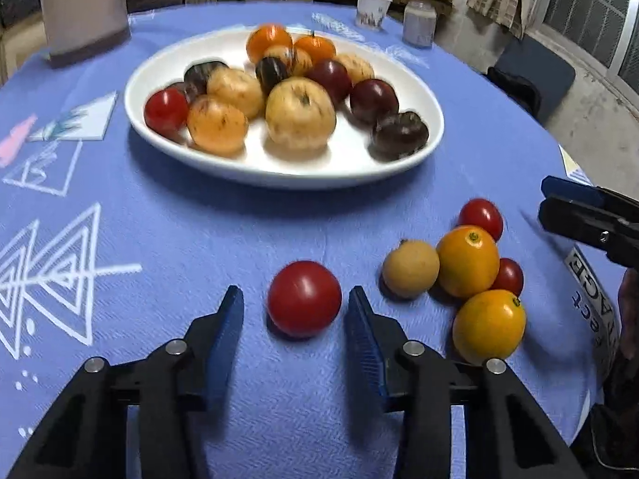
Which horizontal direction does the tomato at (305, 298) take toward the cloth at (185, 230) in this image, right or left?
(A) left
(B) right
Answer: (A) left
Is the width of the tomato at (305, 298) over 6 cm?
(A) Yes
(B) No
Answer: (B) No
